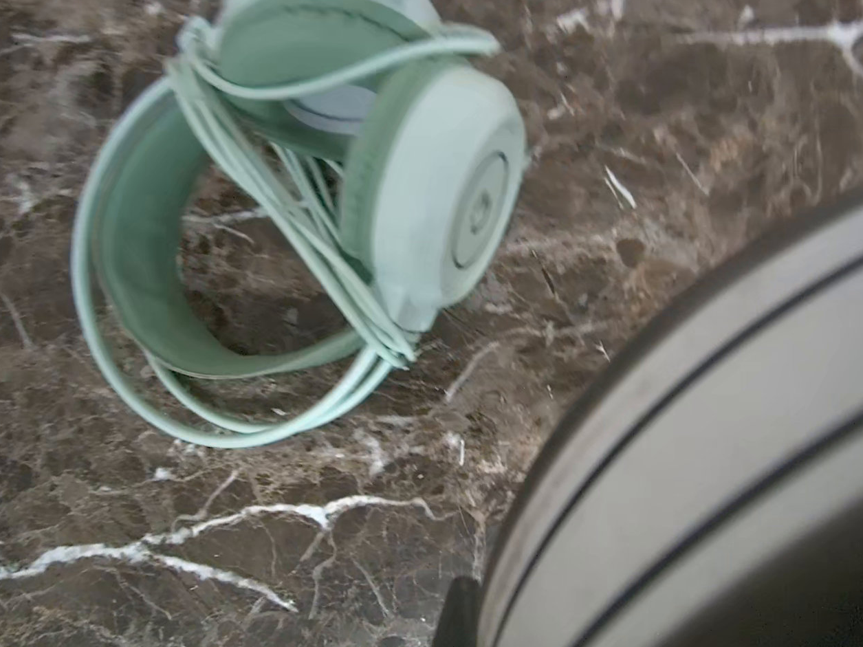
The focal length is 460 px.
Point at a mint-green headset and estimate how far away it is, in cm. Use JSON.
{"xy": [325, 78], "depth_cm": 18.5}
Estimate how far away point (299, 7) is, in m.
0.175
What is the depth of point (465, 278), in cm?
22.4
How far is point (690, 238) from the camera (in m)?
0.263
